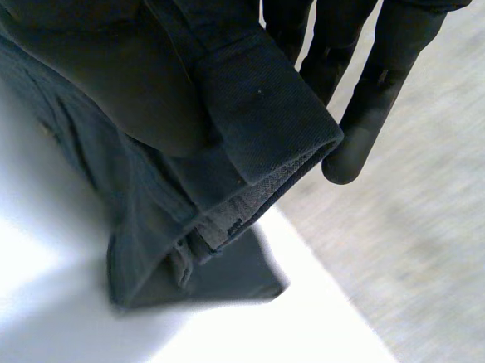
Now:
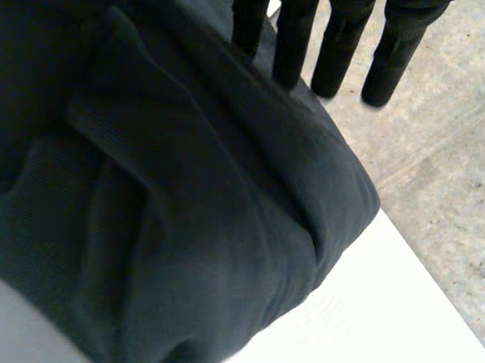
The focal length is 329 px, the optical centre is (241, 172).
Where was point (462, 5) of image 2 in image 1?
out of view
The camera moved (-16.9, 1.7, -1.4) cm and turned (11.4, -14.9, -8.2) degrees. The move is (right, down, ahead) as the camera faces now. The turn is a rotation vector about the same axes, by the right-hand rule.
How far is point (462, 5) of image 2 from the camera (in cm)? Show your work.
Match in image 1: out of view, so can't triangulate
Depth ≈ 62.5 cm
